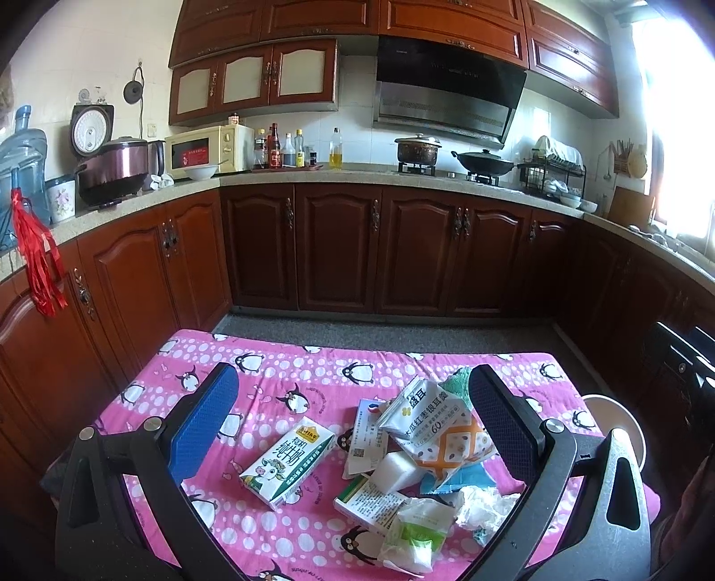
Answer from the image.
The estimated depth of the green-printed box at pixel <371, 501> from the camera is nine inches.
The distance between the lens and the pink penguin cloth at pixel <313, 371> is seventeen inches.
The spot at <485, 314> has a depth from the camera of fifty-seven inches.
